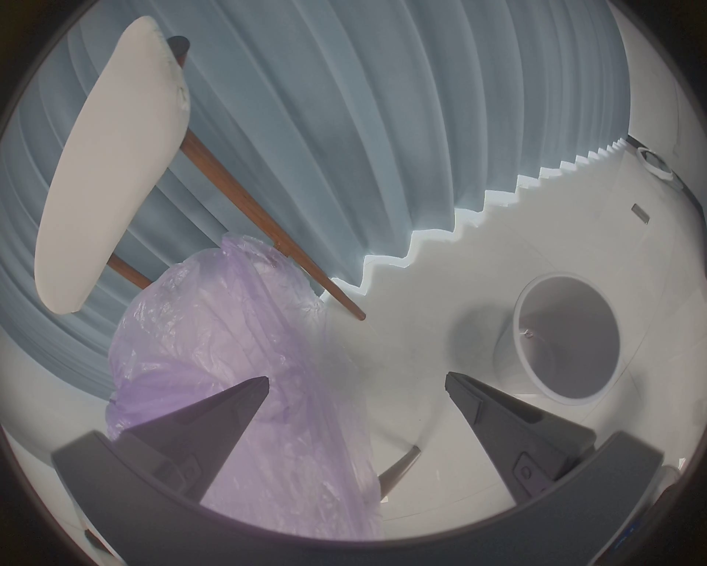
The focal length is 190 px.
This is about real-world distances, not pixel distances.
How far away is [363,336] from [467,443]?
412 millimetres

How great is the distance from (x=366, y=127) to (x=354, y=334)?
0.573 metres

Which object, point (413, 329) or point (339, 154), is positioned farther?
point (413, 329)

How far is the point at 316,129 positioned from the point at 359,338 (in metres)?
0.583

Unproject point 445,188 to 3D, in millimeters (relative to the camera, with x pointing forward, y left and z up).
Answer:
(505, -276, 285)

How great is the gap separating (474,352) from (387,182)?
50.4 centimetres

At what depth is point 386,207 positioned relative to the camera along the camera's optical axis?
50.3cm

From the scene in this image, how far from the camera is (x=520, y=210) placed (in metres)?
0.565

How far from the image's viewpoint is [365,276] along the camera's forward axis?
709 mm

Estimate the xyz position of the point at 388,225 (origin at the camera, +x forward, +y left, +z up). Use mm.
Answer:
(557, -107, 176)

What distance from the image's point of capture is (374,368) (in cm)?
52.4

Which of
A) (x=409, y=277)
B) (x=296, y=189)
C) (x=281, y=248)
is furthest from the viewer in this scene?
(x=409, y=277)

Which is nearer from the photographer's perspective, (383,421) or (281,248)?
(281,248)

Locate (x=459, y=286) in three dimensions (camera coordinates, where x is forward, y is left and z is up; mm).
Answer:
(543, -328, -9)

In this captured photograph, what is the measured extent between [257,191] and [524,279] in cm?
75.7

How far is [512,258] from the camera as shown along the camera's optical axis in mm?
502

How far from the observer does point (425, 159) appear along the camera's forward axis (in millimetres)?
448

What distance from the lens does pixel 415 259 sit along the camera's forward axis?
66.2cm

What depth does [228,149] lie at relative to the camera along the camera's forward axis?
11.54 inches

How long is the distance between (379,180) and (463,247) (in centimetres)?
38.4

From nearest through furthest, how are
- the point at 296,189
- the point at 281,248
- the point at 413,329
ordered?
the point at 281,248, the point at 296,189, the point at 413,329

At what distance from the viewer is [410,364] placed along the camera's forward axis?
1.616ft

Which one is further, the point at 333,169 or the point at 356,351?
the point at 356,351
